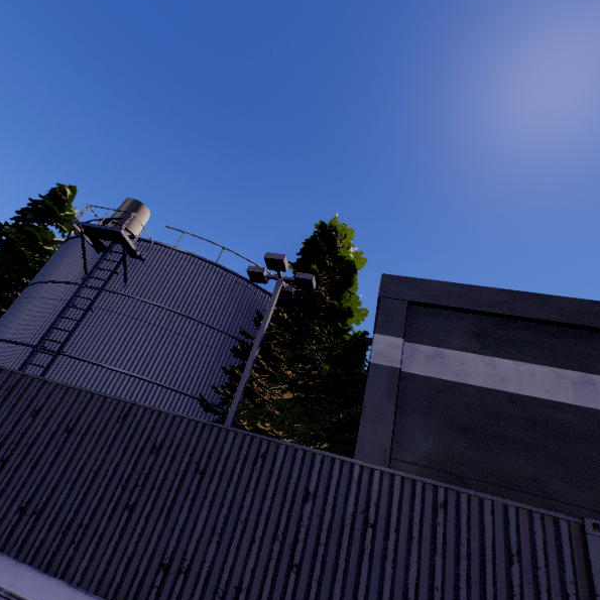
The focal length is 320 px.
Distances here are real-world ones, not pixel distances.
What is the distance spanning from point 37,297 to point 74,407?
1226 cm

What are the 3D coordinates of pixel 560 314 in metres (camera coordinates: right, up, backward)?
(8.11, -0.46, -9.98)

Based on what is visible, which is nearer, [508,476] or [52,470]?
[52,470]

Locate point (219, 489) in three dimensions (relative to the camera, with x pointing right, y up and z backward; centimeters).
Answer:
(-117, -276, -463)

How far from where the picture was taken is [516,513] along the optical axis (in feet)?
13.1

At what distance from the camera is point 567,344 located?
970 centimetres

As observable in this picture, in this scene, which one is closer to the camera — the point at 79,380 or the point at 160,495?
the point at 160,495

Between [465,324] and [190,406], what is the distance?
10.8 m

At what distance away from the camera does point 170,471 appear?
486 centimetres

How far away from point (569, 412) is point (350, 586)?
8300mm

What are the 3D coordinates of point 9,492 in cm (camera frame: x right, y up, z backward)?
(-455, -303, -502)

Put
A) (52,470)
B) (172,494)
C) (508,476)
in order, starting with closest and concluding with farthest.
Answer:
(172,494) → (52,470) → (508,476)

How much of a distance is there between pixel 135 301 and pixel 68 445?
383 inches

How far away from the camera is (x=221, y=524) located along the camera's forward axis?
436cm

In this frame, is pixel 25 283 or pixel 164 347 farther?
pixel 25 283

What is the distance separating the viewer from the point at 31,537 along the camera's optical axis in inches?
182

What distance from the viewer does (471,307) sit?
10.5 meters

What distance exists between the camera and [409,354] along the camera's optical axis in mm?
10172

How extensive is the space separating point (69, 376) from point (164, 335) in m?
3.66

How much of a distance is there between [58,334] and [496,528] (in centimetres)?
1547

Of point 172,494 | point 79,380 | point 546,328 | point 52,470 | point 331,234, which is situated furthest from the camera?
point 331,234

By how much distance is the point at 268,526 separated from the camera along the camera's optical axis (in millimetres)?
4296

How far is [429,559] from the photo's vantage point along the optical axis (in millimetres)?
3880
